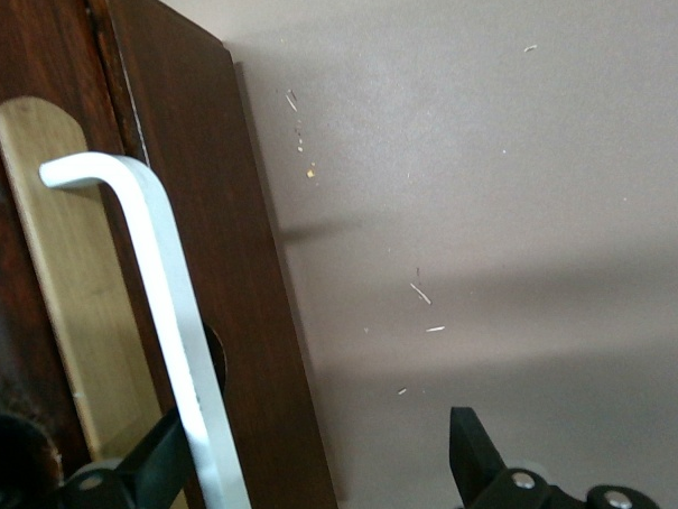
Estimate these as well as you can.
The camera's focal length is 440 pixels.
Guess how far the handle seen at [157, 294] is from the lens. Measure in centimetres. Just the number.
12.8

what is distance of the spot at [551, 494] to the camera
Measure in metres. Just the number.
0.099

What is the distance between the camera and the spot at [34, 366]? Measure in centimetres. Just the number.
12.4

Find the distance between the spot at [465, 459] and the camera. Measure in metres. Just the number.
0.125

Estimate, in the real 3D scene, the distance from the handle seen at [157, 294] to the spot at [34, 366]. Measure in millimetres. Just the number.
39

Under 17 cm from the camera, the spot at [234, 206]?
no

